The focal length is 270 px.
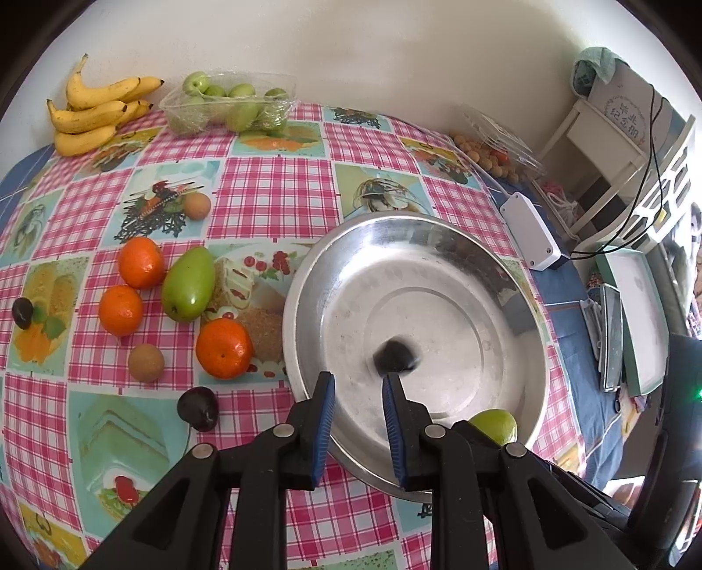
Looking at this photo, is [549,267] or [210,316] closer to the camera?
[210,316]

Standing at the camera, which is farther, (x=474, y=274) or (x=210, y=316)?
(x=474, y=274)

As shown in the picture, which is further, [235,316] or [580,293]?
[580,293]

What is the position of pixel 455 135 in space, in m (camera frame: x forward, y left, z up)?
(0.436, -0.201, 0.351)

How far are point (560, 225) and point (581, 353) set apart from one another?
0.33 metres

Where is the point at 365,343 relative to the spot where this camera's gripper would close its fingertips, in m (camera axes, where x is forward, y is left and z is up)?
(0.070, -0.008, 0.009)

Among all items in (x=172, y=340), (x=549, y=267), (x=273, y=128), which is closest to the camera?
(x=172, y=340)

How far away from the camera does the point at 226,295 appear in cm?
18.6

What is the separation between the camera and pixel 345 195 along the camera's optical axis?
0.876ft

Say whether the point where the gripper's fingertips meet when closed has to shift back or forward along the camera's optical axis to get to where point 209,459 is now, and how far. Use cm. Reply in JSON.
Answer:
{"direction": "back", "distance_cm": 7.2}

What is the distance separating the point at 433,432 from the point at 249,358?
0.388ft

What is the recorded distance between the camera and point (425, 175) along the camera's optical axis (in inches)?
12.98

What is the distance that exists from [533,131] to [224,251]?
67.4 centimetres

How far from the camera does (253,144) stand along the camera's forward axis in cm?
26.8

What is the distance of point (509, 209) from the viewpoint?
1.123 feet

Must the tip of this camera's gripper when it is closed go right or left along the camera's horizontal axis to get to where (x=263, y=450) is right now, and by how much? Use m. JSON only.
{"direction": "left", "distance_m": 0.026}

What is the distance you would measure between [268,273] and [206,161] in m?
0.17

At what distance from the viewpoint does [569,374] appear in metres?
0.26

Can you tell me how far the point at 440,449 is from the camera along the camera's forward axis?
0.07 m

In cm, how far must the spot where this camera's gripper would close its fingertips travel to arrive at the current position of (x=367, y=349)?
6.9

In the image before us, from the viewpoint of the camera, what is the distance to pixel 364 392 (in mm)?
183

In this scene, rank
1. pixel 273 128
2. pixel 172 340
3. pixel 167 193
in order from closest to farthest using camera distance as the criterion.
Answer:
pixel 172 340 → pixel 167 193 → pixel 273 128

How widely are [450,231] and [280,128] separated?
0.27 m

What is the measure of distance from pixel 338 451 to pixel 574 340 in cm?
35.9

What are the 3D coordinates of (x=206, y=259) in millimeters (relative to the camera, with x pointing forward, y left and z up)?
(164, 103, 34)

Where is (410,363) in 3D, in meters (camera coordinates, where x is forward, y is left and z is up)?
(0.202, -0.042, -0.042)

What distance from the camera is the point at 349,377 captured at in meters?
0.18
